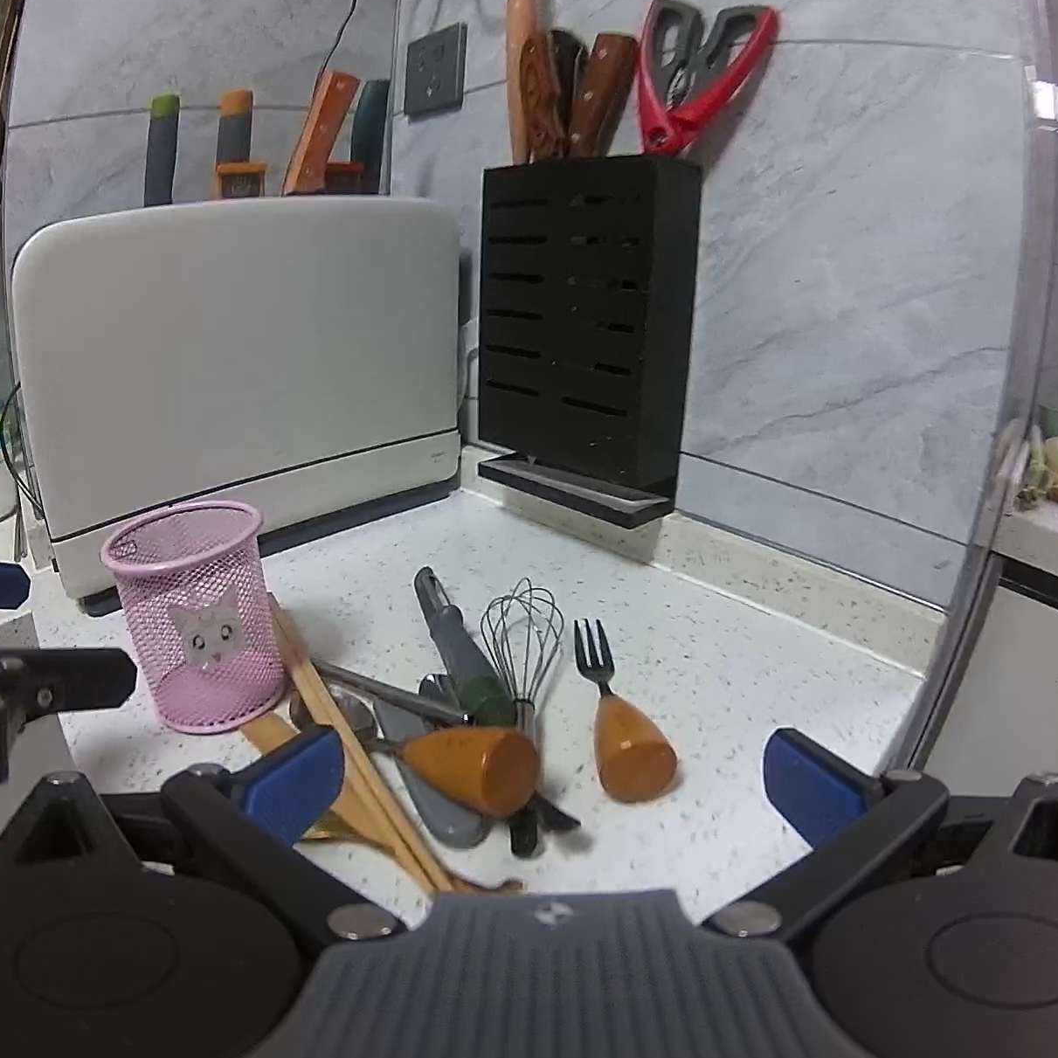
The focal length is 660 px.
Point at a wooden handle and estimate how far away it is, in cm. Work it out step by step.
Position in the image: (636, 762)
Edges: (595, 750), (668, 744)
Apparent size = sqrt((668 - 595)^2 + (750 - 744)^2) = 73 px
Real size ≈ 3.1 cm
Depth = focal length * real size / apparent size = 660 * 3.1 / 73 = 28.0 cm
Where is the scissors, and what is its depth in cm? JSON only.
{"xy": [689, 76], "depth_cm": 32.6}
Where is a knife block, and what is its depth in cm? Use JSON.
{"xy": [588, 250], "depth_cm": 39.2}
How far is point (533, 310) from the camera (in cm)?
44.0
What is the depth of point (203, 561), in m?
0.260
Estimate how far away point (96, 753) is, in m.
0.273
